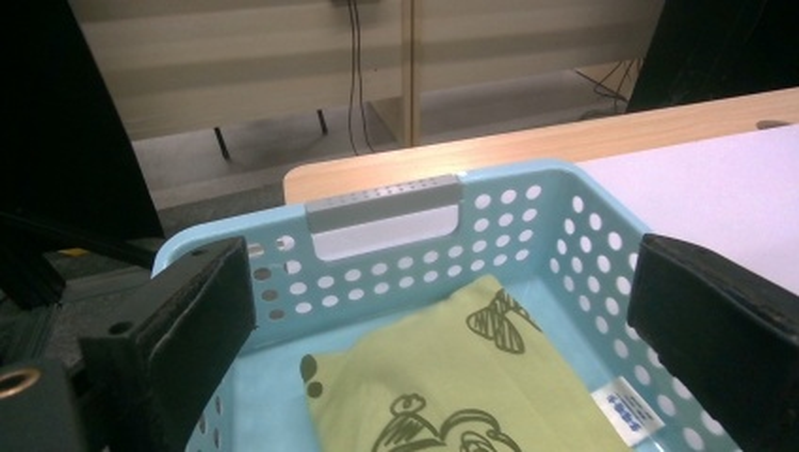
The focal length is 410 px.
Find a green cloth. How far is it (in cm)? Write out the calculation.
Position in the image: (456, 381)
Edge pixels: (302, 364), (566, 364)
Apparent span = 566 − 302 = 264 px
Actual span ≈ 12.6 cm
Distance = focal length × actual span / apparent span = 410 × 12.6 / 264 = 19.6 cm
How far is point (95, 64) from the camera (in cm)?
80.0
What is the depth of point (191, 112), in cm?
121.4
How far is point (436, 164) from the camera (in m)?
0.41
